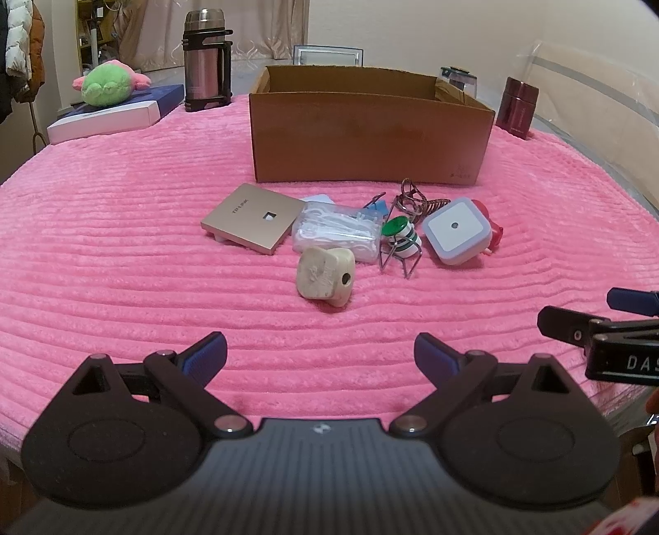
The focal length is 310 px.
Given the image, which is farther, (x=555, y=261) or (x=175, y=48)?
(x=175, y=48)

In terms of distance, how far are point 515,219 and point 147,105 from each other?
0.778 meters

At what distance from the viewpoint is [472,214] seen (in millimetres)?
289

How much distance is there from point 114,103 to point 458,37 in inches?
60.07

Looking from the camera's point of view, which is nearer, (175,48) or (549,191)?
(549,191)

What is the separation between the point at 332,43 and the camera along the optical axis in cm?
117.3

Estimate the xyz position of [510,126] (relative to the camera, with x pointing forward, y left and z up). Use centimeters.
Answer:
(72.4, -56.7, 39.9)

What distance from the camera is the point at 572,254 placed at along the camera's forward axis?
0.320 meters

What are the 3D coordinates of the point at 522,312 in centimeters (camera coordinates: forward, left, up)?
(24.8, -19.5, -5.0)

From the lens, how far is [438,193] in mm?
412

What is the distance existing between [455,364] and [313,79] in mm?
536

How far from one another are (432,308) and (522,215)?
0.254m

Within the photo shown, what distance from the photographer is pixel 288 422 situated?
6.1 cm

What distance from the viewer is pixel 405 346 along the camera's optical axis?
0.218 metres

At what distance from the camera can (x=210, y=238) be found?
311mm

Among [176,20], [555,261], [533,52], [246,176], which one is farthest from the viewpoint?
[176,20]

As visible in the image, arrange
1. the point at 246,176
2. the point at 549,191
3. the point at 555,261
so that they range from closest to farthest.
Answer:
the point at 555,261 < the point at 246,176 < the point at 549,191

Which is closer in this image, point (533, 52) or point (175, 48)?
point (533, 52)

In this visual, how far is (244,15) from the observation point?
153.6 centimetres

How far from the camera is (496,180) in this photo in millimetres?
445

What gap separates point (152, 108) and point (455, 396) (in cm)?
79.0

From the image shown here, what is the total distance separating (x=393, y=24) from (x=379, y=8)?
0.353ft

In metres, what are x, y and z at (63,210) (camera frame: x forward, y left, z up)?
(0.338, 0.389, 0.076)
